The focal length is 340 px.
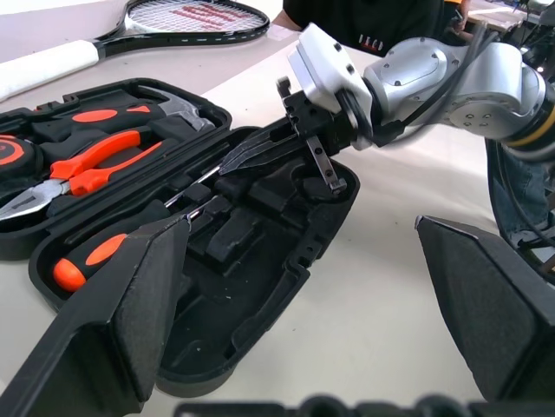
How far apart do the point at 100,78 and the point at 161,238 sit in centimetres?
39.7

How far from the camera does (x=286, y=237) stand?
10.20 inches

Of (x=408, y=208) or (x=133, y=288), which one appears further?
(x=408, y=208)

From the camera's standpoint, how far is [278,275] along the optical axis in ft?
0.761

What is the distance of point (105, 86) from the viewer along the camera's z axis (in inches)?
13.83

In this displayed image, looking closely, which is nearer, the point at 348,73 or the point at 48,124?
the point at 348,73

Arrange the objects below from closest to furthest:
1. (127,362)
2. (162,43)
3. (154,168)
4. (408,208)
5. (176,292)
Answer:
(127,362) < (176,292) < (154,168) < (408,208) < (162,43)

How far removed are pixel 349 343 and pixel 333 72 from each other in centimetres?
17.1

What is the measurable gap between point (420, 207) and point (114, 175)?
11.21 inches

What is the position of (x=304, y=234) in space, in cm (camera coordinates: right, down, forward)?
(2.1, 1.9, 26.0)

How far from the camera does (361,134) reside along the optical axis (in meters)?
0.233

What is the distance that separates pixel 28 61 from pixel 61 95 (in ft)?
0.158

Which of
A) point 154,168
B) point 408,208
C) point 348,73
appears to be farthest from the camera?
point 408,208

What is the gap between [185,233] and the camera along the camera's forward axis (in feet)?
0.321

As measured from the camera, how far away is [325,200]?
28.5 cm

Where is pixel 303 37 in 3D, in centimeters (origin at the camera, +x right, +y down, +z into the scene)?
(1.6, -11.1, 21.9)

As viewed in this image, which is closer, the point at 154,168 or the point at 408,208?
the point at 154,168

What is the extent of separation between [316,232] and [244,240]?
0.058 m

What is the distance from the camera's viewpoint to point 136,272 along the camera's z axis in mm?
67

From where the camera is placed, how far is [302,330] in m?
0.222

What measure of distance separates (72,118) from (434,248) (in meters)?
0.320

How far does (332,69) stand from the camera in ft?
0.676

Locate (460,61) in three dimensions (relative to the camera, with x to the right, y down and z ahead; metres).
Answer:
(0.130, -0.106, 0.241)
